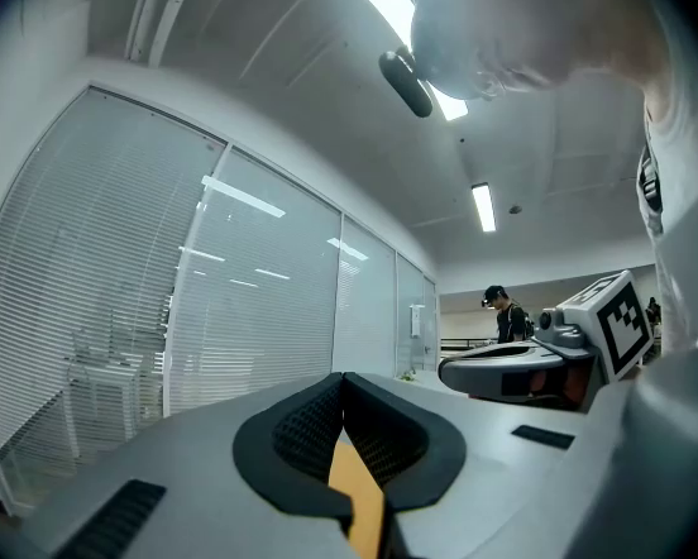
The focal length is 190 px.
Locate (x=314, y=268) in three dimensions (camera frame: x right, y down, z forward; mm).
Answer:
(-285, -89, 1542)

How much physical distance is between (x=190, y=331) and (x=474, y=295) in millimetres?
4859

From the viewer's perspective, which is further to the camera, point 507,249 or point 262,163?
point 507,249

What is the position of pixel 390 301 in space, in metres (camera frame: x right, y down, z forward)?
(0.531, 0.286, 2.427)

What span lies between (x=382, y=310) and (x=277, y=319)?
135.8cm

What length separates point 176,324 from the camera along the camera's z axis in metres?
0.78

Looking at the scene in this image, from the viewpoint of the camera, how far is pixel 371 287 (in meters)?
2.14

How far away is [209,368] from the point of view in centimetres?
87.0

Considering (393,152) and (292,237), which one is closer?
(292,237)

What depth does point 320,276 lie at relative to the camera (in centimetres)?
158.5

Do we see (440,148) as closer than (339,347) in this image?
No

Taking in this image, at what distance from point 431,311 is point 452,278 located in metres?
1.05

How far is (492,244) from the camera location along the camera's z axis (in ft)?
11.89

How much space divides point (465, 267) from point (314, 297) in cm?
376.5

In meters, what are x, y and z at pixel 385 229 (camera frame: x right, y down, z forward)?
(0.501, -0.694, 2.580)

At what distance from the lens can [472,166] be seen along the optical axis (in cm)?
236.5

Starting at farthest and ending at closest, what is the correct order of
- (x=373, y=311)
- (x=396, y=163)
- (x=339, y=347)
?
(x=396, y=163)
(x=373, y=311)
(x=339, y=347)

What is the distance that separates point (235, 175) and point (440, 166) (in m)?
2.74

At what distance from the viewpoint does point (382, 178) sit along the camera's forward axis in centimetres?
273.8

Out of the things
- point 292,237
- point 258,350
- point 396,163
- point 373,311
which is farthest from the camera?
point 396,163

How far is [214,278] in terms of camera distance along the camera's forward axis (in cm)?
96.6

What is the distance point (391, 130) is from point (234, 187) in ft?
6.73

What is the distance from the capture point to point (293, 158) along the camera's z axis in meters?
1.50
